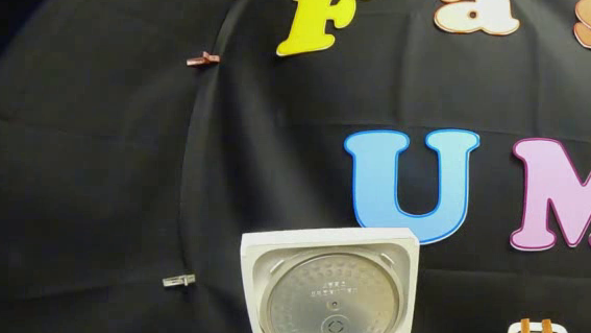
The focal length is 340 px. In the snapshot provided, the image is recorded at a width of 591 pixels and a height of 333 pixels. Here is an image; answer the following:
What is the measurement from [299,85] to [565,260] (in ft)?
2.870

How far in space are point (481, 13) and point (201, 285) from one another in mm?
1179

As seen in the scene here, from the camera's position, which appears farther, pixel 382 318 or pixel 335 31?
pixel 335 31

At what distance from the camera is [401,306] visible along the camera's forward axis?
0.420 meters

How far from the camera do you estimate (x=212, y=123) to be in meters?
1.037

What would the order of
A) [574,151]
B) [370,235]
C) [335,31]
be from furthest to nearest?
[335,31]
[574,151]
[370,235]

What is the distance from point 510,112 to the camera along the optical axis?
0.672 metres

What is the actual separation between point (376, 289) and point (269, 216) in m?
0.522

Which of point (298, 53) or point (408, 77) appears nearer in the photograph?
point (408, 77)

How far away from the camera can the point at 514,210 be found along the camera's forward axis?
0.629 meters

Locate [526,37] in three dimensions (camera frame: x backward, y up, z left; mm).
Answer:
(-682, 436, -546)

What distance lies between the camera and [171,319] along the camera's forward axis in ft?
2.789

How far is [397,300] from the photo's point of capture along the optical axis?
42.1cm

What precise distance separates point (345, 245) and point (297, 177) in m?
0.496

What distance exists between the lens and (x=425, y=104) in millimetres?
770

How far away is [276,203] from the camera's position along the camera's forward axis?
0.903m

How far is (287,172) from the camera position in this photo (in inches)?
35.61

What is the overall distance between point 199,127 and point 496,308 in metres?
1.021

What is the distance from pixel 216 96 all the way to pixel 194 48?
21.6 centimetres

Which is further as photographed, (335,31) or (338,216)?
(335,31)

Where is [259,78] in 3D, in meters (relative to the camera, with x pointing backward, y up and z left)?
(-1.009, 0.302, 0.132)

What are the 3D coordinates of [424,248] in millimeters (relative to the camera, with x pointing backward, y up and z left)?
(-712, -218, -298)

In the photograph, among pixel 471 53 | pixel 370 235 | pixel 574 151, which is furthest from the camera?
pixel 471 53
